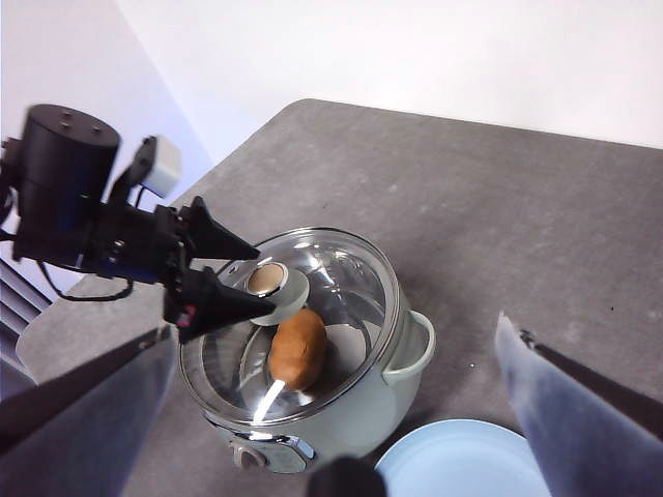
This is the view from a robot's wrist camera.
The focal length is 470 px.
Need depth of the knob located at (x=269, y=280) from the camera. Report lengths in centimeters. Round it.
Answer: 45 cm.
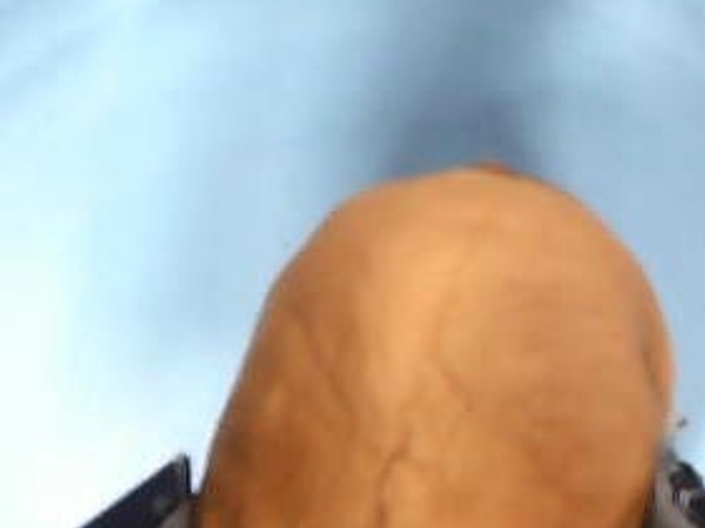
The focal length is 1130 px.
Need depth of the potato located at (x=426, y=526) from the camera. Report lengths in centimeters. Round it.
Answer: 11 cm.
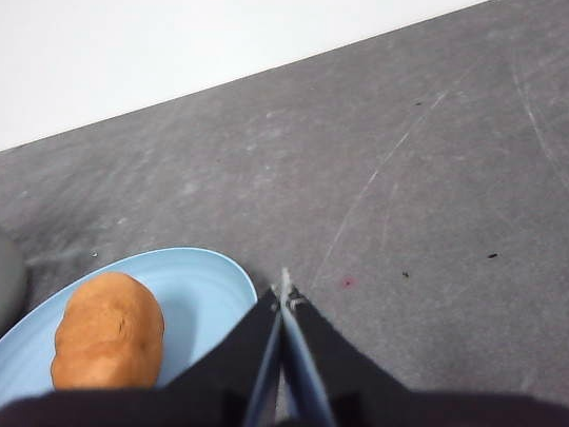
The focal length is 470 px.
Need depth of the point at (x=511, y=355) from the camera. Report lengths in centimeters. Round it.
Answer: 23 cm.
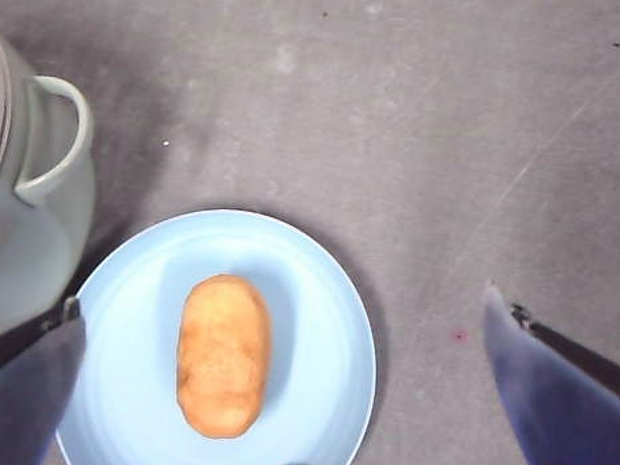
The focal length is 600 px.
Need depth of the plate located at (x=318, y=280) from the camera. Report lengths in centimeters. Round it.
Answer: 40 cm.
